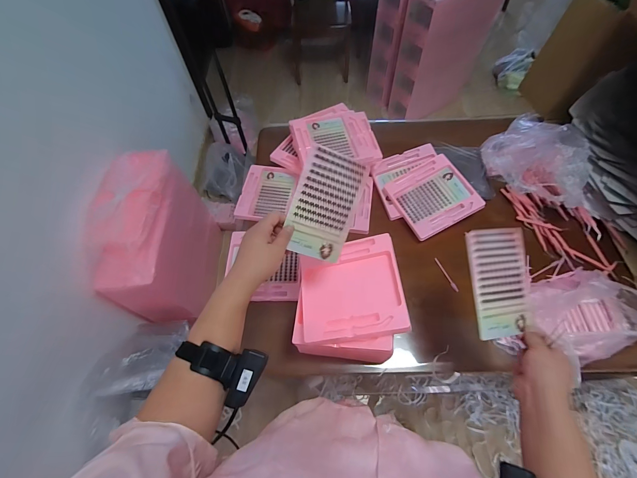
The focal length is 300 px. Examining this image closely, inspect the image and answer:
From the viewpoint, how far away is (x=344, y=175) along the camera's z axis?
0.483 metres

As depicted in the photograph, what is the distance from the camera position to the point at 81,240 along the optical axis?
1.003m

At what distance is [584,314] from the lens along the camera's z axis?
0.674 metres

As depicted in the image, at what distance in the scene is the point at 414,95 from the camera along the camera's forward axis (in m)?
2.052

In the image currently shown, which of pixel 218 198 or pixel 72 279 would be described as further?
pixel 218 198

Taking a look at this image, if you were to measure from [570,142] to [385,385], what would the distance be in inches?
44.14

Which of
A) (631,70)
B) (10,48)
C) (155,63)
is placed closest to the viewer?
(631,70)

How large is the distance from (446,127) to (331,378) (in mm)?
1158

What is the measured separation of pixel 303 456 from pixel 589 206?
980 mm

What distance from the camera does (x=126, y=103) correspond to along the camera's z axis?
4.832 ft

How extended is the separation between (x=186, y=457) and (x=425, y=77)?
7.361ft

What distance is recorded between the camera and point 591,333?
0.639 meters

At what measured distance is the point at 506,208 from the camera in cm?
87.4

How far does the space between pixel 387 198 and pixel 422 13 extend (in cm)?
144.7

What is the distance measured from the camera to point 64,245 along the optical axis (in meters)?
0.949

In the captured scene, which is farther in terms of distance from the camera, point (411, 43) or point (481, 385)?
point (411, 43)

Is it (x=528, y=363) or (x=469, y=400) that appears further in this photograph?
(x=469, y=400)

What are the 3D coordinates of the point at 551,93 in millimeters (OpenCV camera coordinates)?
(748, -468, 956)

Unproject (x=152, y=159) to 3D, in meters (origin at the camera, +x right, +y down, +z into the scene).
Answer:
(-0.635, -0.304, 1.141)

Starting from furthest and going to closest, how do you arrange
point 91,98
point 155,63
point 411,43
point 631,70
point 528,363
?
point 411,43
point 155,63
point 91,98
point 631,70
point 528,363

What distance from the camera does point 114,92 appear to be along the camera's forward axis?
4.552 ft

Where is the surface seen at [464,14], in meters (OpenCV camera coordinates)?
(0.829, -1.280, 1.695)

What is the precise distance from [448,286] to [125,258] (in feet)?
3.346
